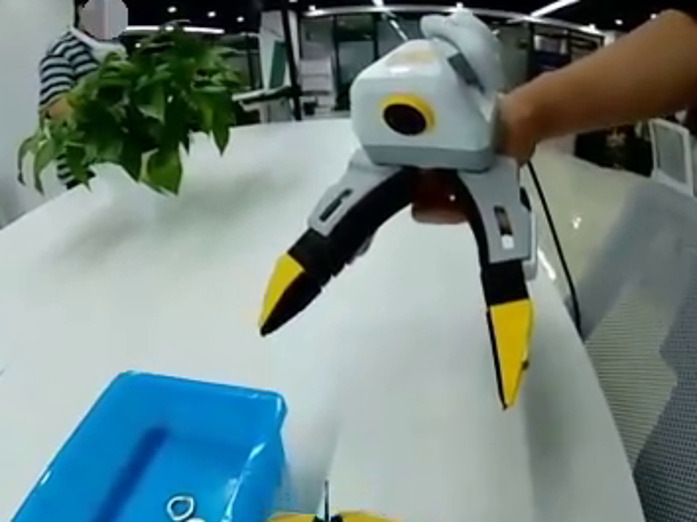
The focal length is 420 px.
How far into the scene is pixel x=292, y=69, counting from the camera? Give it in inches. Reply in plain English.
The range from the camera to pixel x=292, y=69 is 75.2 inches.

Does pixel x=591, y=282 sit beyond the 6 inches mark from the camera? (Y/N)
Y.

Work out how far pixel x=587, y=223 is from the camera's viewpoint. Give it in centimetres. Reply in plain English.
Pixel x=587, y=223 is at a depth of 277.0 centimetres.

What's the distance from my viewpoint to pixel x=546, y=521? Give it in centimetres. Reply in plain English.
From the viewpoint of this photo, pixel x=546, y=521 is 18.8 centimetres away.

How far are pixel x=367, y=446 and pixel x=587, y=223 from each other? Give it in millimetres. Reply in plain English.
The distance separating pixel x=367, y=446 and pixel x=587, y=223 is roughly 3120 millimetres.

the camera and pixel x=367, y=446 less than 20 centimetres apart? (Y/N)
N.

